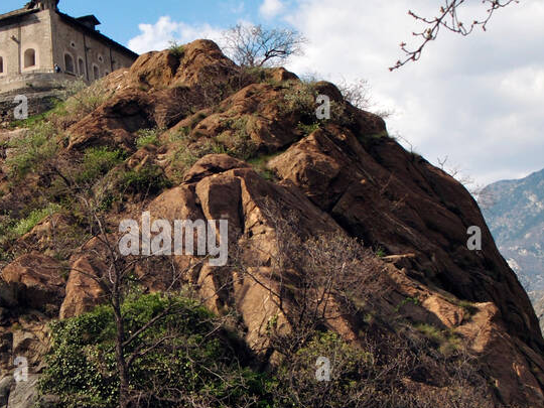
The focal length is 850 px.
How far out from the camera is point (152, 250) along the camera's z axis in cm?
2153

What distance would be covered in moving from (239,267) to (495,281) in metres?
9.99

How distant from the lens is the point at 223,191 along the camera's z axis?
2231 cm

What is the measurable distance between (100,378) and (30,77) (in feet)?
132

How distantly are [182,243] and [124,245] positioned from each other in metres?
1.49

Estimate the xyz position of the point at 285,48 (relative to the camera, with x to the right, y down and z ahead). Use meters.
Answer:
(0.48, -6.12, 34.98)

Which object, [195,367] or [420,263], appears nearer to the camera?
[195,367]

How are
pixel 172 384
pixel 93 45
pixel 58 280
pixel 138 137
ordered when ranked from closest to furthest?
pixel 172 384 → pixel 58 280 → pixel 138 137 → pixel 93 45

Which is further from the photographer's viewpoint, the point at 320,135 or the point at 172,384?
the point at 320,135

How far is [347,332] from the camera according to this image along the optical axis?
18345 mm

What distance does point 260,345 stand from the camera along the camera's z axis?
18.7 metres

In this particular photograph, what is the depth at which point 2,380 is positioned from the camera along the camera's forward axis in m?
21.4

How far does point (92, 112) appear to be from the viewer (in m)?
31.8

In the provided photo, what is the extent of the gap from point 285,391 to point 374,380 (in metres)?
1.83

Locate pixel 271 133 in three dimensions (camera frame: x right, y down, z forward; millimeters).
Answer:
(-49, -2154, 26834)

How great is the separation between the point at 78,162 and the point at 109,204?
154 inches

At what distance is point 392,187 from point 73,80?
35112mm

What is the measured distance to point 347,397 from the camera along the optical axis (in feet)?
55.2

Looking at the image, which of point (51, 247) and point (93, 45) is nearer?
point (51, 247)

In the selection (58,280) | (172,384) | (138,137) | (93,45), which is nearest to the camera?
(172,384)

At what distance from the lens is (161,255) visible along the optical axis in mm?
21391

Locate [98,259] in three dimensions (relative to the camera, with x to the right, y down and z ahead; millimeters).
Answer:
(-4474, 1412, 21657)

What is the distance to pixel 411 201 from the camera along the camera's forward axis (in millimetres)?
26597
